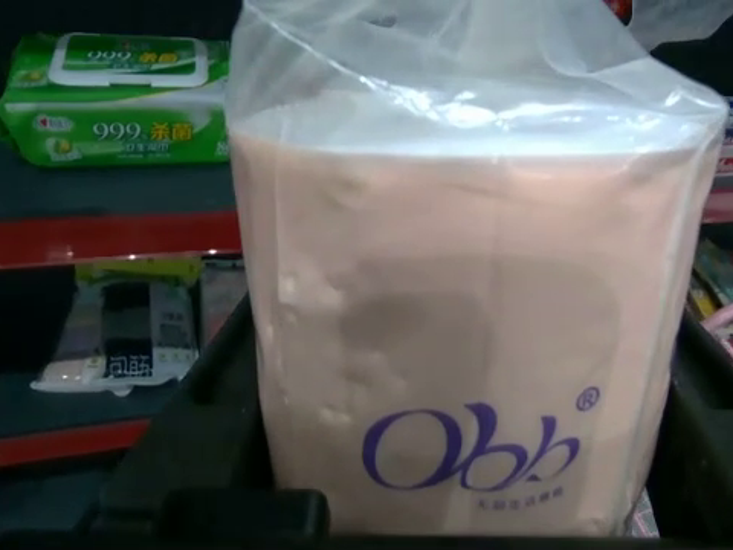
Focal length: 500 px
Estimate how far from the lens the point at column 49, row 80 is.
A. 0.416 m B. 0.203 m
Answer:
A.
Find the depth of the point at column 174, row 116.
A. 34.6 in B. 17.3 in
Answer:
B.
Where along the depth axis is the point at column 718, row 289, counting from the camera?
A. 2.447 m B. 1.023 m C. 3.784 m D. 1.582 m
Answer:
B.
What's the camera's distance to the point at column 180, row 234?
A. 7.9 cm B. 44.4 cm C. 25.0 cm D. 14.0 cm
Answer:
B.
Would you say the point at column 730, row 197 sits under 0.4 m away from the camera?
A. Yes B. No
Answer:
B.
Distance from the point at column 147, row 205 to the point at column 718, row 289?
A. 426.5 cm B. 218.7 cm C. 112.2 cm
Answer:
C.
